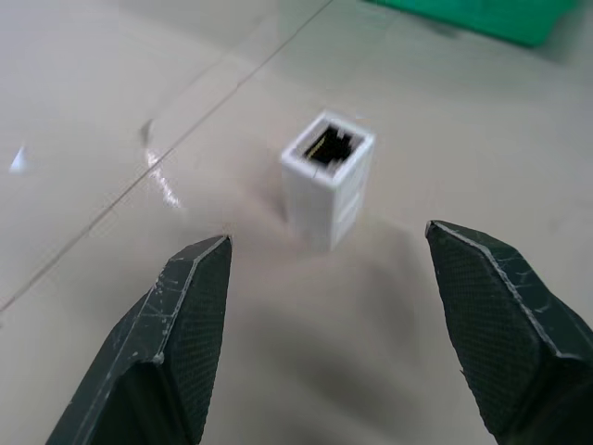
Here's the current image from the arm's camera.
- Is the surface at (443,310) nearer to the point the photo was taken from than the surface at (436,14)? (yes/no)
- Yes.
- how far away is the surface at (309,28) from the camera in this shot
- 18.0 cm.
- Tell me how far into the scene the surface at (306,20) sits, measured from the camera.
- 18.3 cm.
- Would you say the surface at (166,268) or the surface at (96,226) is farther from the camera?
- The surface at (96,226).
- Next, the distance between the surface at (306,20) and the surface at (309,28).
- 0.6 cm.
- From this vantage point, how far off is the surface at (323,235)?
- 10.9 cm.
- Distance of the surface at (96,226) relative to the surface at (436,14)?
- 17.9 cm.
